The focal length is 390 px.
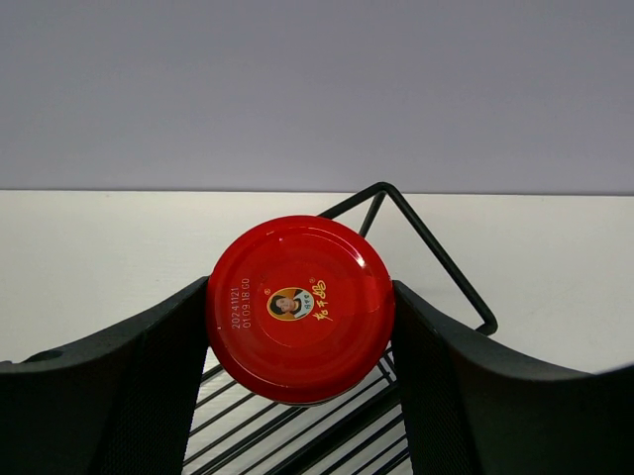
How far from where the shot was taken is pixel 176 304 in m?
0.112

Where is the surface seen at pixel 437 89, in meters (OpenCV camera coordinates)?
(0.097, -0.121, 0.309)

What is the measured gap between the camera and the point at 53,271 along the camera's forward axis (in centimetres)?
40.1

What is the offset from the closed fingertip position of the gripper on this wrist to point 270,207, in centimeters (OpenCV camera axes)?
(-4.5, -5.5, 29.6)

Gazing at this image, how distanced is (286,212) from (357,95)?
171 millimetres

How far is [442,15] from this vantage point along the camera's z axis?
24.7 centimetres

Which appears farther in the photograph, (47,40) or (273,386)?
(47,40)

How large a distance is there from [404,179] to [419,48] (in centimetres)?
18.0

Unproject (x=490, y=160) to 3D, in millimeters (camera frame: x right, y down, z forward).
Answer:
(184, -83, 405)

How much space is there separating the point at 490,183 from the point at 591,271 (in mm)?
153

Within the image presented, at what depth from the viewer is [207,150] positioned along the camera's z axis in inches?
14.80

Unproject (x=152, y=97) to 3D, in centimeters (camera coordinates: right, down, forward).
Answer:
(-13.0, -11.4, 30.7)

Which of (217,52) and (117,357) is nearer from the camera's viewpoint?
(117,357)

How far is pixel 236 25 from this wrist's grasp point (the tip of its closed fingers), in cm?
19.2

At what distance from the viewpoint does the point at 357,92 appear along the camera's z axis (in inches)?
12.19

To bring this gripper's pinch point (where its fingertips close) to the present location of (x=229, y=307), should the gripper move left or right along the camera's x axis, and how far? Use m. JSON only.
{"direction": "left", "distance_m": 0.022}

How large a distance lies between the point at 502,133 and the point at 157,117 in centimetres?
31.3

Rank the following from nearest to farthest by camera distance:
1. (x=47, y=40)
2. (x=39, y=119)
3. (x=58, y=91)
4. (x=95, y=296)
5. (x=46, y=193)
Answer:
(x=47, y=40) < (x=58, y=91) < (x=39, y=119) < (x=95, y=296) < (x=46, y=193)

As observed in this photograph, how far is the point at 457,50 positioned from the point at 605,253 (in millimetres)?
335

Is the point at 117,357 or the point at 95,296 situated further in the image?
the point at 95,296

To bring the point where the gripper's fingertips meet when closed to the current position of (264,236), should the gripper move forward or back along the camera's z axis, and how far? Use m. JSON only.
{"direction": "back", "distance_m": 0.018}

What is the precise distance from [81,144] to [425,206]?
36.7 centimetres

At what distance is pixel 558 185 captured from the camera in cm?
45.8

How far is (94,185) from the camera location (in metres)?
0.429

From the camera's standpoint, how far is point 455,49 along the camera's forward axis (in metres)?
0.273

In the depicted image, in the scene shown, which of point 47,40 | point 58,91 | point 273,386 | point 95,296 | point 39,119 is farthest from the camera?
point 95,296

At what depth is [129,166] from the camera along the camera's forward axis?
0.396 meters
